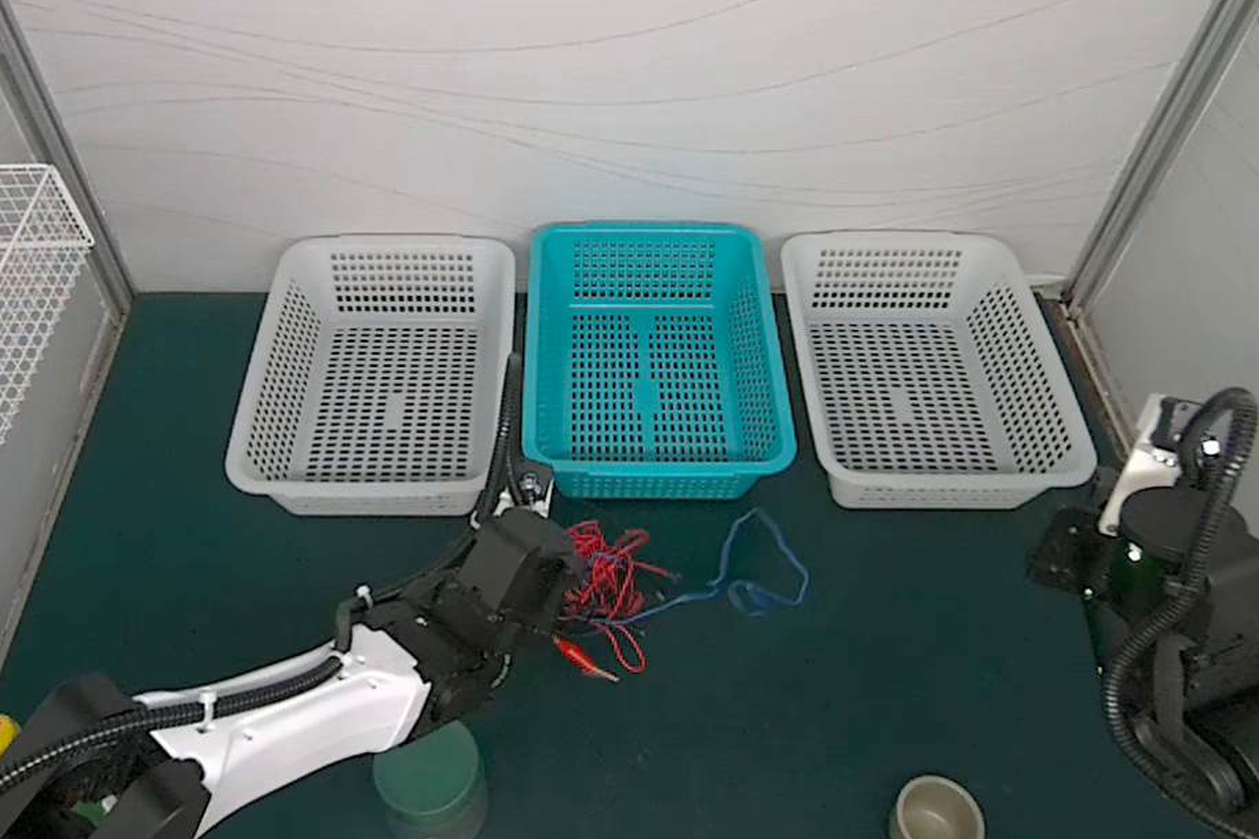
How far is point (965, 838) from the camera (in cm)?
80.6
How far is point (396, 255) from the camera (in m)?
1.173
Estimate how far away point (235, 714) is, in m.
0.502
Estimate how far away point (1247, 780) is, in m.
0.474
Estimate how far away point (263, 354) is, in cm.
105.6
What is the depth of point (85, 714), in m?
0.459
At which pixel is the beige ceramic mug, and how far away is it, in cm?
(939, 823), 84.1 cm
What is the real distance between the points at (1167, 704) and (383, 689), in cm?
41.8
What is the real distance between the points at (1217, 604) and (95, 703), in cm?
53.2
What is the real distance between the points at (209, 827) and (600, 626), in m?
0.503
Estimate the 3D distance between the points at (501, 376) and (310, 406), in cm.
22.5
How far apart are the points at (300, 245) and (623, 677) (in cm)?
59.3
